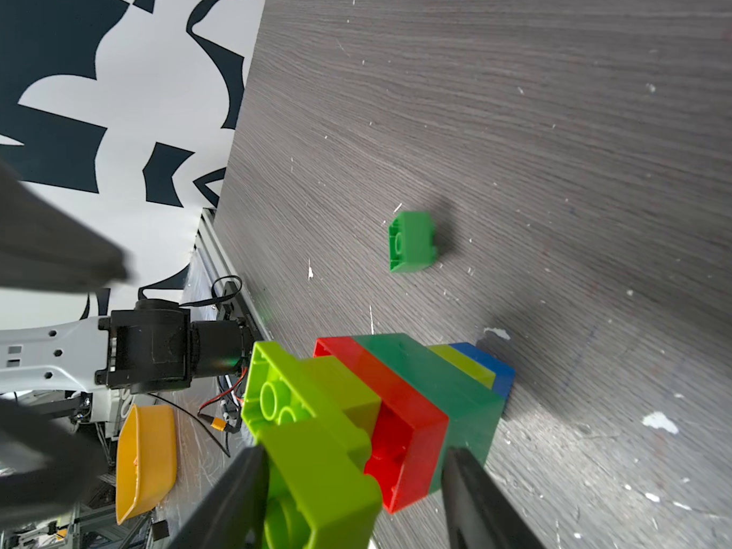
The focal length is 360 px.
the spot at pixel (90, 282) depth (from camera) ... 8 cm
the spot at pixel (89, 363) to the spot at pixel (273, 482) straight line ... 35 cm
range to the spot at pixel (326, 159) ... 35 cm
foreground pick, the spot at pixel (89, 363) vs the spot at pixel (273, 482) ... The spot at pixel (273, 482)
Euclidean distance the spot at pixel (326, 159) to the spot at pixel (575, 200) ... 24 cm
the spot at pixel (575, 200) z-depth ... 18 cm
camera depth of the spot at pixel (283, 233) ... 41 cm
